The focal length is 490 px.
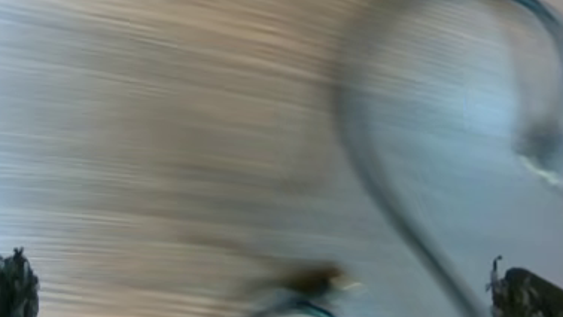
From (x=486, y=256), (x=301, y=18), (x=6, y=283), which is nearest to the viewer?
(x=6, y=283)

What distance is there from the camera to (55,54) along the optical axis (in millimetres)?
195

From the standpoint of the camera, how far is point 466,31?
242 millimetres

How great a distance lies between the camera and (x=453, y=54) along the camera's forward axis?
244mm

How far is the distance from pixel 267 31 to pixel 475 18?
0.11 m

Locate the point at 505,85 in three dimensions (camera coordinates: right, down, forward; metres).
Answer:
(0.120, -0.039, 0.258)

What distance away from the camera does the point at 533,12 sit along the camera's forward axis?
0.816ft

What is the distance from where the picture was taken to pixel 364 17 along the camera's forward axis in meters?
0.23

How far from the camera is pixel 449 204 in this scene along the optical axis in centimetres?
27.3

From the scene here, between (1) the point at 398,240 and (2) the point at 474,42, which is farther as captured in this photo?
(1) the point at 398,240

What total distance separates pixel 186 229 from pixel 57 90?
0.09 meters

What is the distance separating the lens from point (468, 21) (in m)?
0.24

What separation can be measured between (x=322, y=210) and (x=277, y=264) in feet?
0.12

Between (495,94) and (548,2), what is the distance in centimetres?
5.5

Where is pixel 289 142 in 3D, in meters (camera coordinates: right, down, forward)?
(0.004, -0.008, 0.236)

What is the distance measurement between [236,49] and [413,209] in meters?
0.13

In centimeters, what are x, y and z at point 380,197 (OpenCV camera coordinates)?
(5.2, 2.0, 26.0)

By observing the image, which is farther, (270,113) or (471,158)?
(471,158)

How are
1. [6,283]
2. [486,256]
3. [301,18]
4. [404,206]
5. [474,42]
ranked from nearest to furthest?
[6,283] < [301,18] < [474,42] < [404,206] < [486,256]

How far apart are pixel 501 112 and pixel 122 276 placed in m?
0.21

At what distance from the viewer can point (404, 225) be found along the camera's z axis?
0.27 m

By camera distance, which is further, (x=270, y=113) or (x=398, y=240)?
(x=398, y=240)

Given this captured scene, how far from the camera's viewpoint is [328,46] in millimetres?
225
